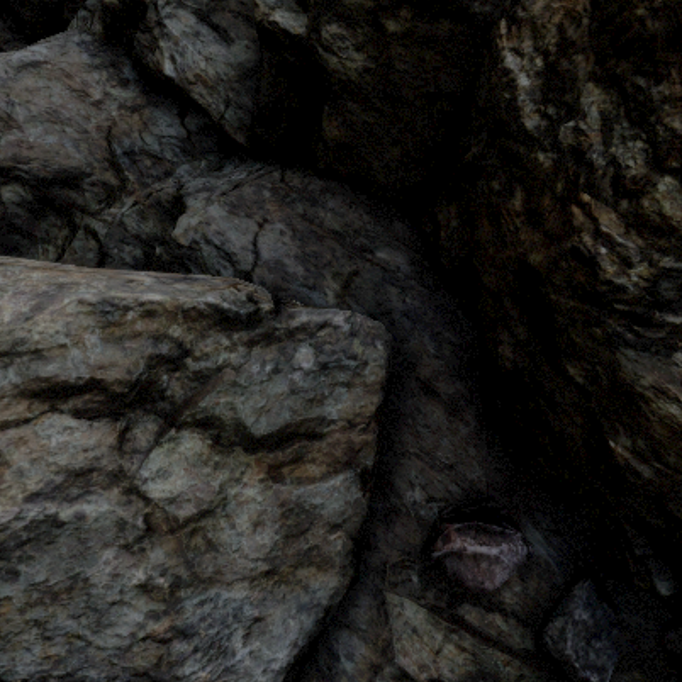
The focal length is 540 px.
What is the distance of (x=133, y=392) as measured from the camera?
3036 millimetres

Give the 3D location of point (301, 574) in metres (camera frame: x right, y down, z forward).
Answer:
(-0.25, 1.43, 3.53)

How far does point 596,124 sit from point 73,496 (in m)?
3.47

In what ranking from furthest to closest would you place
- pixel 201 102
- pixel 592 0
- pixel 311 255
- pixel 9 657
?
pixel 201 102
pixel 311 255
pixel 592 0
pixel 9 657

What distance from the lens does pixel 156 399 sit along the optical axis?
3.10 meters

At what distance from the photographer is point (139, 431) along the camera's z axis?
9.96 ft

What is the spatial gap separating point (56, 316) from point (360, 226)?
2.82 metres

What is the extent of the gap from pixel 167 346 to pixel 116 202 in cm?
324

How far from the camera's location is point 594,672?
3722mm

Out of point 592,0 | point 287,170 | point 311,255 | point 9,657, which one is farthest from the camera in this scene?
point 287,170

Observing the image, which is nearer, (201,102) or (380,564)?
(380,564)

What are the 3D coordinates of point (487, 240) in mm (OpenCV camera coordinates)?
(1068, -748, 3878)

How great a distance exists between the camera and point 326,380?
12.0 ft

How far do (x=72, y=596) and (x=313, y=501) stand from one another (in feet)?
4.54

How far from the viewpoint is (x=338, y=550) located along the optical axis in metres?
3.67

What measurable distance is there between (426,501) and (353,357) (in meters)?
1.25

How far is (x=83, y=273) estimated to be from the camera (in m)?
3.07

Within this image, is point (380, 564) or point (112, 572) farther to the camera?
point (380, 564)

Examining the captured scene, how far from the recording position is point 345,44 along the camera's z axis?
14.0ft

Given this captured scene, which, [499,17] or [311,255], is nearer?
[499,17]

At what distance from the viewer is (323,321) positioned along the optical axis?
3.63 m

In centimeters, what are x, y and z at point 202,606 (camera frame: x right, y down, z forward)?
(-77, 146, 319)

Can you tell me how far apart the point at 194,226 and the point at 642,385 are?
148 inches
